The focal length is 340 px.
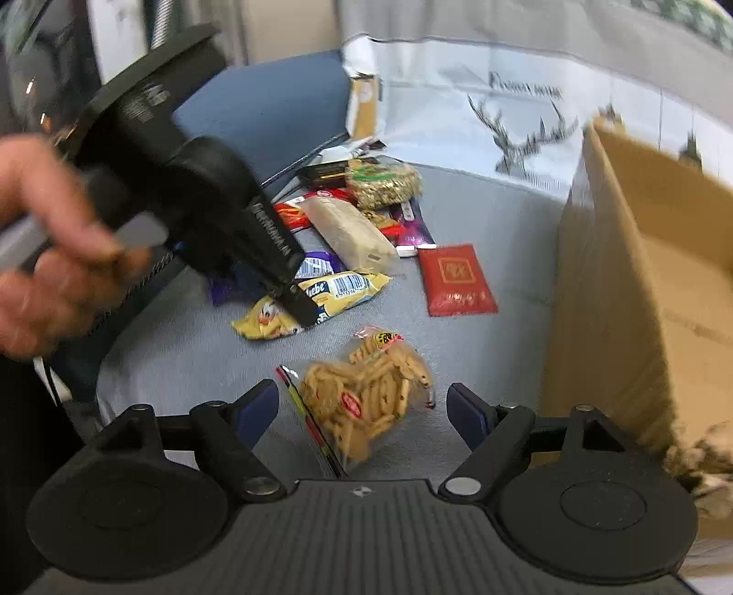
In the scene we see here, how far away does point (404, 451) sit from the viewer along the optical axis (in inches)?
7.36

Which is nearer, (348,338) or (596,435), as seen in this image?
(596,435)

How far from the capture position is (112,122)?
0.318 feet

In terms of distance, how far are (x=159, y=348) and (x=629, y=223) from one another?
12.78 inches

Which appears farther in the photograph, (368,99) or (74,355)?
(368,99)

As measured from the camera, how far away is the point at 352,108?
0.462 m

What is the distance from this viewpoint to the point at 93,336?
21.0 cm

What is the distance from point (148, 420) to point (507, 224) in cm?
37.6

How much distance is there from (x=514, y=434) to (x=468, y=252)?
250 millimetres

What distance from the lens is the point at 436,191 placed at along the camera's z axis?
1.334 feet

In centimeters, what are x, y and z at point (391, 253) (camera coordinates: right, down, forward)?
(2.3, -4.4, 27.9)

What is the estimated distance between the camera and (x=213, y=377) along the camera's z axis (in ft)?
0.732

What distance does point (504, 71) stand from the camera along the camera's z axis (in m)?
0.436

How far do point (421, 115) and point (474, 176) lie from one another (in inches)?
7.49

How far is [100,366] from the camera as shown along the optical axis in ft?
0.719

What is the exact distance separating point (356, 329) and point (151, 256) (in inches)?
6.04

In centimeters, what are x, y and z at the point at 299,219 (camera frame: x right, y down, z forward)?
(-6.6, -9.1, 34.3)

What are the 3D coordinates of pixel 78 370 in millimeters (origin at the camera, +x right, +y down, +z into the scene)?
(-224, 50, 196)

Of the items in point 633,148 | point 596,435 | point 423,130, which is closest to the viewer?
point 596,435

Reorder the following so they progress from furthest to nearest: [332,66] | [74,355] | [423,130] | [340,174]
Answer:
1. [423,130]
2. [332,66]
3. [340,174]
4. [74,355]

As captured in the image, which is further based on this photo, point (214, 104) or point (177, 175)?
point (214, 104)

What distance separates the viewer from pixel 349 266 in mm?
283

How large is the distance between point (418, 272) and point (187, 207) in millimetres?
206
